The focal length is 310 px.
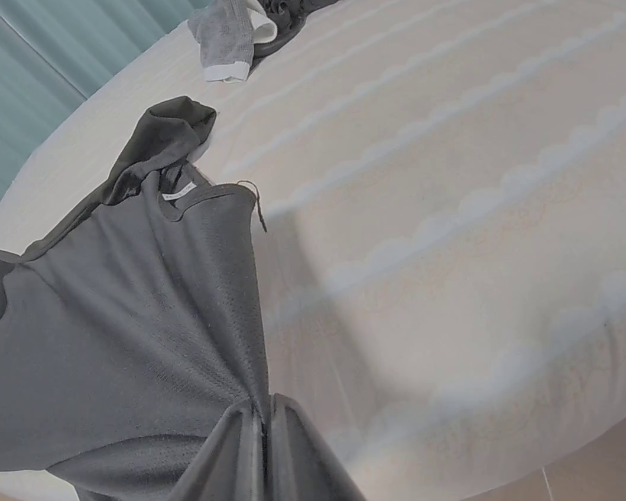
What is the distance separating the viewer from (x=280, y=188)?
225 mm

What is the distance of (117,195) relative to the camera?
0.976 feet

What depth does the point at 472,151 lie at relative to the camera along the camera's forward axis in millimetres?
176

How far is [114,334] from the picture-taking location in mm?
193

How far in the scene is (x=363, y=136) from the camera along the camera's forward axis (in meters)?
0.220

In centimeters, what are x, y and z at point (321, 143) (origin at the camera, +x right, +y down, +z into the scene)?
(0.8, -8.4, 23.5)

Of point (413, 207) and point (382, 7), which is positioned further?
point (382, 7)

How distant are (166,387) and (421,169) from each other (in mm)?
202

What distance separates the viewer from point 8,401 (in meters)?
0.199

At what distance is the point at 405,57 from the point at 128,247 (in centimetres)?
30.7

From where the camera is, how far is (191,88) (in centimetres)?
43.1

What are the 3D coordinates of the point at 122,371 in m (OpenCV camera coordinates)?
(-0.127, 0.085, 0.175)

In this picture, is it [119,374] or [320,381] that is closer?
[320,381]

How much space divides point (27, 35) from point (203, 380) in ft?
6.412

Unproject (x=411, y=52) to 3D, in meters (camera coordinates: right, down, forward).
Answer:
(0.098, -0.182, 0.255)

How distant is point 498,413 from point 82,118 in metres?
1.242

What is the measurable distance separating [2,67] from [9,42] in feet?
0.536

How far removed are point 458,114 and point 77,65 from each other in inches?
73.61

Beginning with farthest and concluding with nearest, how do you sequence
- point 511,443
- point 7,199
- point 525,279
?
point 7,199, point 525,279, point 511,443

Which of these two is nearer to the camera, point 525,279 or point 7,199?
point 525,279

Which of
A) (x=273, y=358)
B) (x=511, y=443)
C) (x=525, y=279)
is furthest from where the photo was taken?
(x=273, y=358)

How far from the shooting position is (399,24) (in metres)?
0.291

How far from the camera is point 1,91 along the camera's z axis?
1.045 meters
